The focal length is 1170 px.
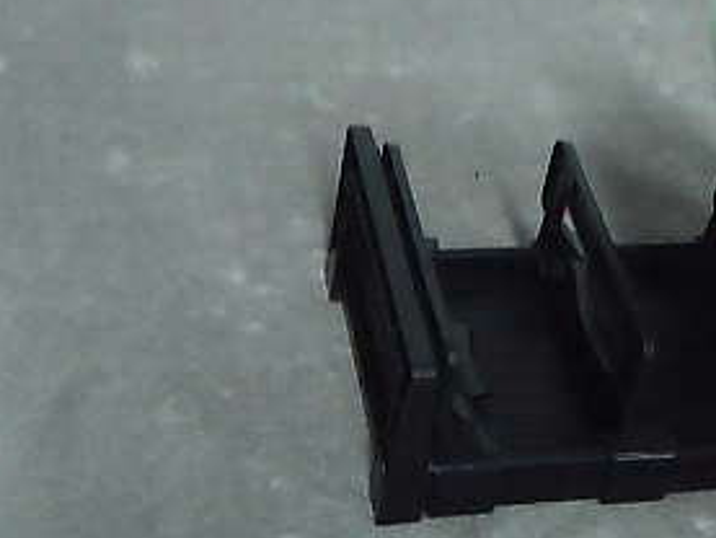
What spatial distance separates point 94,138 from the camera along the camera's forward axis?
0.52 metres

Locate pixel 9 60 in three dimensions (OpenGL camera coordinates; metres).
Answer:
(-0.160, 0.095, -0.554)

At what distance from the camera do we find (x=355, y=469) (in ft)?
1.35

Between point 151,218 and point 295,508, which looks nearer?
point 295,508

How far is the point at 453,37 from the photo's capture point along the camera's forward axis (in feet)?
2.01

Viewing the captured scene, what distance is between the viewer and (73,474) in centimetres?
39.6

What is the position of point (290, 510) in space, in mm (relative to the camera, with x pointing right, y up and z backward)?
(-23, -83, -396)

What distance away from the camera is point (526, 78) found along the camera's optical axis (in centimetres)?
59.6

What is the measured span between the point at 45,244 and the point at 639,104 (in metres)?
0.30

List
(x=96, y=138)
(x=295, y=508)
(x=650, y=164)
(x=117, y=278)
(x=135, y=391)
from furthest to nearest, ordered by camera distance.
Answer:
(x=650, y=164) → (x=96, y=138) → (x=117, y=278) → (x=135, y=391) → (x=295, y=508)

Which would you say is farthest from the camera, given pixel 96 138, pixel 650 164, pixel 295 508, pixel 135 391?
pixel 650 164

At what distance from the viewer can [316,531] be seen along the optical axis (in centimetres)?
39.1

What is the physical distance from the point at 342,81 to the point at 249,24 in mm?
61

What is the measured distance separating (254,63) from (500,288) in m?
0.18

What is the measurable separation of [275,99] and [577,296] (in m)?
0.19

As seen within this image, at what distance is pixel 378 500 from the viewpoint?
39.1 cm

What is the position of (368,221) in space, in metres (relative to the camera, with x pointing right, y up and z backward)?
(0.004, 0.016, -0.401)

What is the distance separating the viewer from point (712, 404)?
435 mm

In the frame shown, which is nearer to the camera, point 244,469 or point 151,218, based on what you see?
point 244,469

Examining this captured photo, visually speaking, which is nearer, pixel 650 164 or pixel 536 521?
pixel 536 521

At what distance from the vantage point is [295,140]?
0.54 meters

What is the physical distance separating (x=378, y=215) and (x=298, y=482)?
0.10 m

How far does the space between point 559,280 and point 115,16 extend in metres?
0.27
